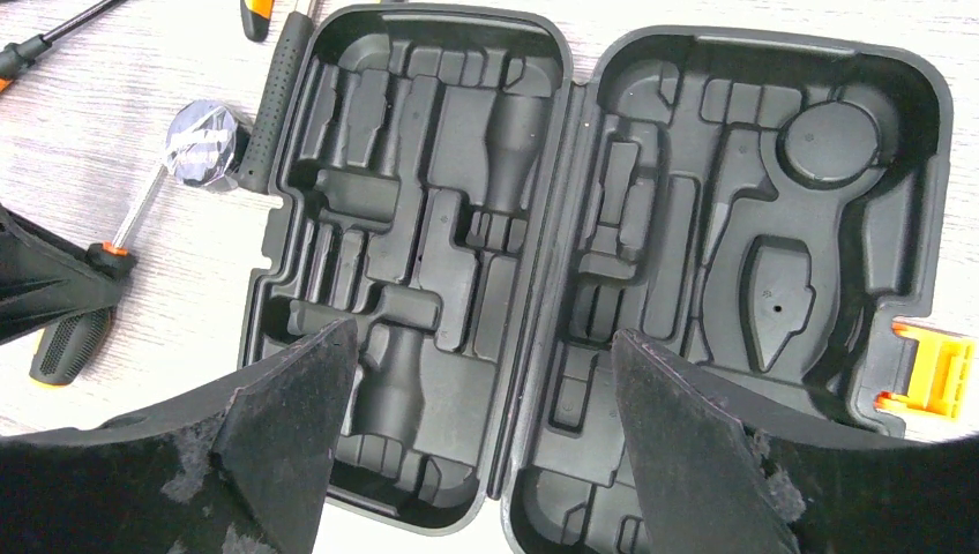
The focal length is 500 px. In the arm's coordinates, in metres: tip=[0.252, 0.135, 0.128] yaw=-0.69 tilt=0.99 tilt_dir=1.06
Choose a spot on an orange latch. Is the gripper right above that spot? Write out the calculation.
Orange latch: pixel (933, 369)
Spot straight below the gripper: (532, 329)
Error right in the picture ≈ 0.172 m
Error up in the picture ≈ -0.017 m
Picture right, in the arm's axes = (cos(yaw), sin(yaw)) = (cos(-0.69), sin(-0.69)) = (0.771, -0.637)
Picture up, in the arm's axes = (-sin(yaw), cos(yaw)) = (0.637, 0.771)
Move = error right × picture right + error up × picture up = 0.172 × (0.771, -0.637) + (-0.017) × (0.637, 0.771) = (0.122, -0.123) m
Target = tip + move = (0.252, 0.135) + (0.122, -0.123) = (0.374, 0.012) m
Distance to move = √(0.122² + (-0.123)²) = 0.173 m
Lined up (within 0.02 m)? 0.173 ≥ 0.02, so no
